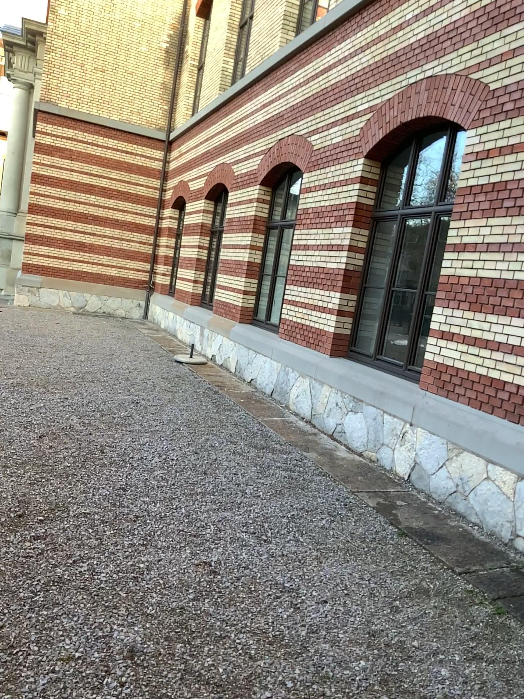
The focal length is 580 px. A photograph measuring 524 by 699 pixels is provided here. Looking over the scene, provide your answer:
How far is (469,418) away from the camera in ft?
15.3

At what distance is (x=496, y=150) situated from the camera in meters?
4.70

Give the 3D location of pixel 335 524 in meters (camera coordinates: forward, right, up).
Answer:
(4.05, 0.52, -1.28)

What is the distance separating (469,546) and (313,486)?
1.30m

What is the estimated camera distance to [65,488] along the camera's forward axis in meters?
4.02

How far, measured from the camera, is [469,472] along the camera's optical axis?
4555mm

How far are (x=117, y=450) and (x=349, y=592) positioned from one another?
2.50m

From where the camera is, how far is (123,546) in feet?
10.9

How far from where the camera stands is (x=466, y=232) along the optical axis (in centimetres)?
493

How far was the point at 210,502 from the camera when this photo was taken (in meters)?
4.15

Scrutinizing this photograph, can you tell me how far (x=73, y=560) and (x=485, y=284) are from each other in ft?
11.8

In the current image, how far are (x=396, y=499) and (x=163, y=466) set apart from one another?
1.90 metres

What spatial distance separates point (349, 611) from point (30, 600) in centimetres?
157

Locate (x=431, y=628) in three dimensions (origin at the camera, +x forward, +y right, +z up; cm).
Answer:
(294, 87, -146)

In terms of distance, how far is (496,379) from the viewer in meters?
4.45

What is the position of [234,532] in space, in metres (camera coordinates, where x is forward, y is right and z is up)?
(3.71, -0.17, -1.23)

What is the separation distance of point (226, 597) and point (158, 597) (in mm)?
346

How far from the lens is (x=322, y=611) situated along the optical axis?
2.94 meters
